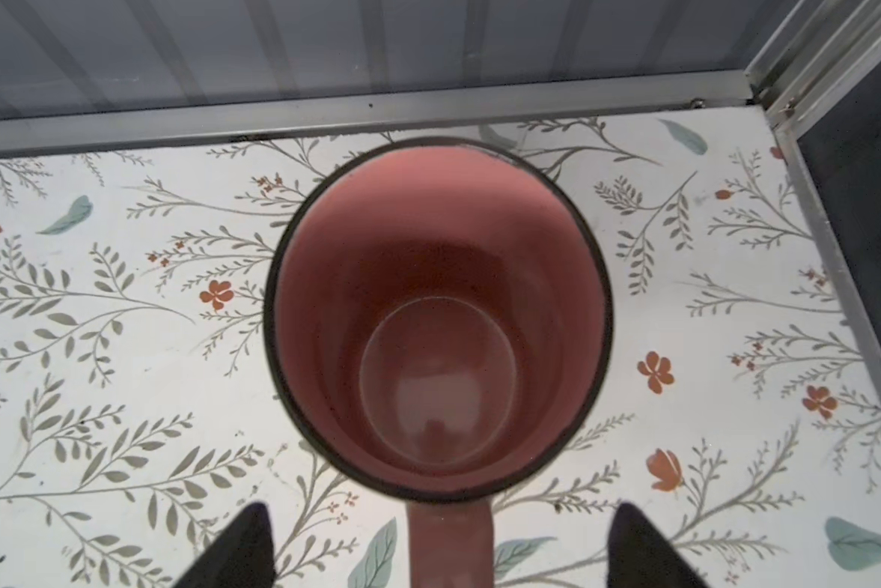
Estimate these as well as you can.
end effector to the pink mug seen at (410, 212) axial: 3.3 inches
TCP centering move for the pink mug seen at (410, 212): left 0.5 inches, up 1.0 inches
